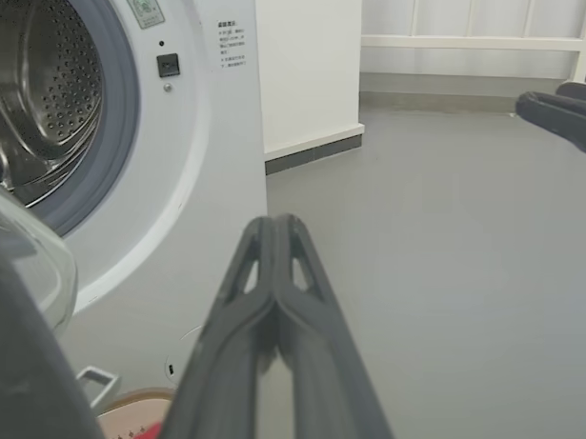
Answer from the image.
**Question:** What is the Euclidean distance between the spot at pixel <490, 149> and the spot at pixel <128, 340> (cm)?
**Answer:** 119.3 centimeters

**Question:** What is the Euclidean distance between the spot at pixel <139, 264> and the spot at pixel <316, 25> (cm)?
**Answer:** 89.8 centimeters

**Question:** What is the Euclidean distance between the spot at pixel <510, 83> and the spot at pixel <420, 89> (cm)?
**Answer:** 34.1 centimeters

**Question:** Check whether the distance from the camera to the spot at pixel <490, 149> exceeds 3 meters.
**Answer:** no

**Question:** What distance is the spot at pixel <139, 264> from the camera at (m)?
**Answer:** 0.538 meters

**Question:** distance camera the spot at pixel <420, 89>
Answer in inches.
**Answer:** 72.7 inches

